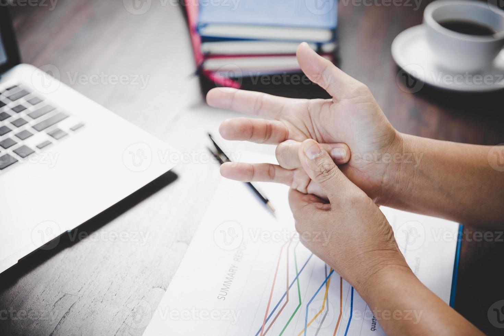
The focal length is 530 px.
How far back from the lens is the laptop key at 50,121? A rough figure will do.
The camera is 20 inches from the laptop key at 50,121.
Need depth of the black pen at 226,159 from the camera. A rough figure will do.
Approximately 20 inches.
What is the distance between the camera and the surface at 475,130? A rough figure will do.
I'd say 21 inches.
